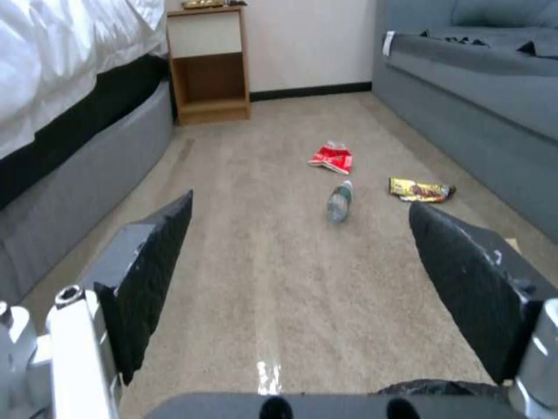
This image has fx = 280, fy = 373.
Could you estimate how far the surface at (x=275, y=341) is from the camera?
55.9 cm
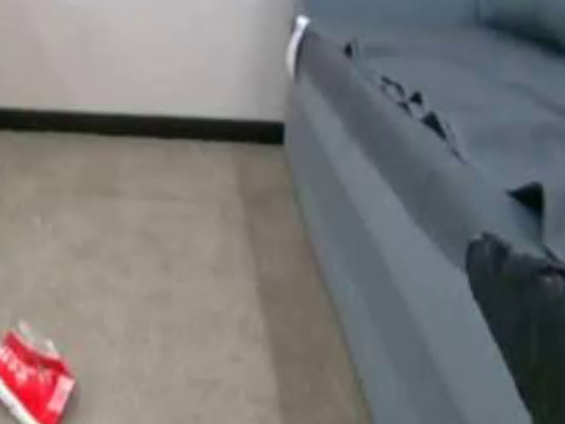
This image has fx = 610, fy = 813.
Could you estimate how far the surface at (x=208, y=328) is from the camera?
95.3 cm
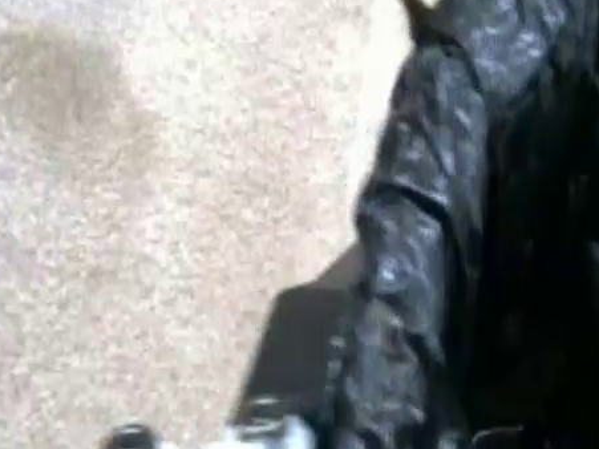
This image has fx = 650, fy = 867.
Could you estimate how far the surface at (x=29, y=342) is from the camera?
35.7 cm
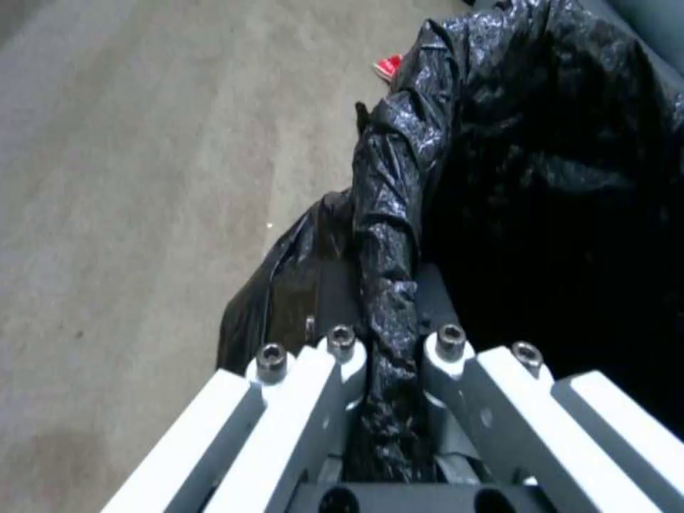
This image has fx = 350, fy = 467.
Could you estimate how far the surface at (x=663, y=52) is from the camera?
118.6 cm
